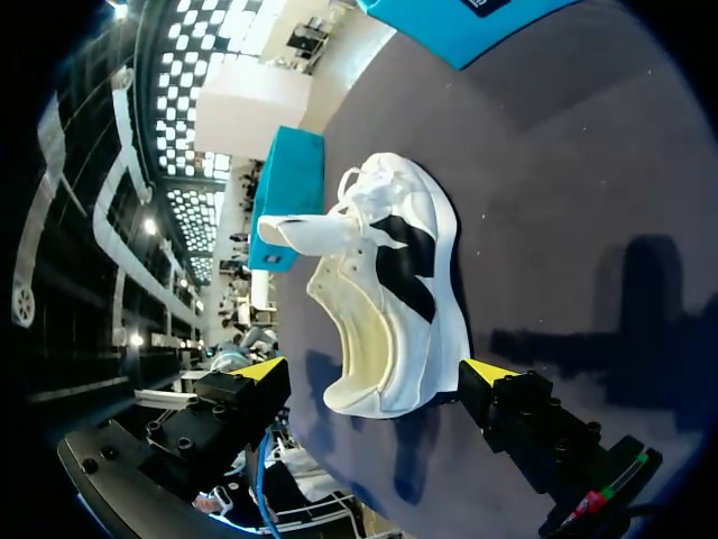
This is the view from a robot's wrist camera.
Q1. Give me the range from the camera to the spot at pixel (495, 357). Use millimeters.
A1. 176

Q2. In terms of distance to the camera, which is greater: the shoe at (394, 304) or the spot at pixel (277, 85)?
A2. spot at pixel (277, 85)

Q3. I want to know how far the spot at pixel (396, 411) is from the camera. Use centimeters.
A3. 16

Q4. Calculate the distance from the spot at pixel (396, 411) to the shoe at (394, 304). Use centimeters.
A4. 9

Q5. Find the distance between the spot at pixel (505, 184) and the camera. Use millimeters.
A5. 174

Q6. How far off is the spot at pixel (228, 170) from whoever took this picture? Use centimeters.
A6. 594

